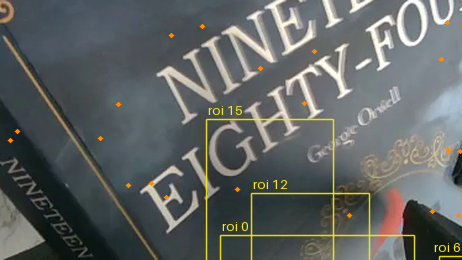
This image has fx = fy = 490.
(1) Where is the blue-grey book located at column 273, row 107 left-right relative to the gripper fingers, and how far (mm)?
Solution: right by 3 mm
